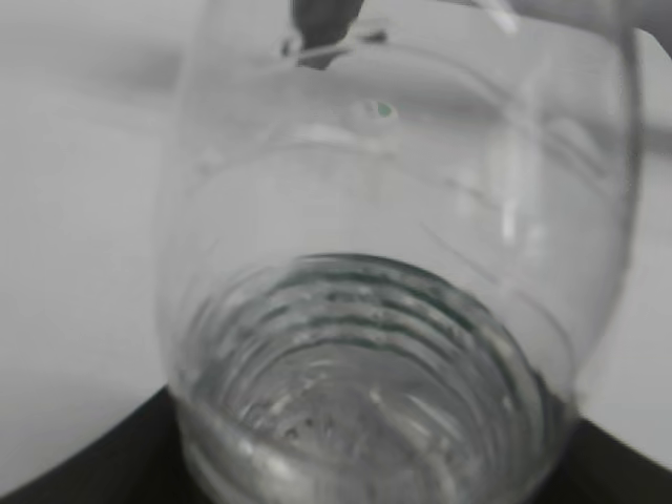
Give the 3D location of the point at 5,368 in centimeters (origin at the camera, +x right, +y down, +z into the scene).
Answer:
(-8.9, 3.5, 13.9)

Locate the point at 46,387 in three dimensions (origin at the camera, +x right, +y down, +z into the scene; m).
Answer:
(-0.077, 0.040, 0.137)

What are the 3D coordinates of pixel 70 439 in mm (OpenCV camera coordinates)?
(-66, 50, 128)

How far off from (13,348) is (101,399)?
0.098ft

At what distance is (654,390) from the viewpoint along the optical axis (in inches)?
6.51

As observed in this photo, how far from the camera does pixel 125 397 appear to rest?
0.139 meters

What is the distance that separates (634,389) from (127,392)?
15.3cm

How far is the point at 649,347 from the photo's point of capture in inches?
7.05

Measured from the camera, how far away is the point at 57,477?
0.235ft

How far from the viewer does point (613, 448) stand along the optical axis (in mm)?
79

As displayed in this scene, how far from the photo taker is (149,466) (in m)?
0.076

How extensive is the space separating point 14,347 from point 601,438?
0.474 ft

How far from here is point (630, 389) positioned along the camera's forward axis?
0.164 meters

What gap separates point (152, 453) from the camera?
0.257 ft

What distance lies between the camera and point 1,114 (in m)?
0.209
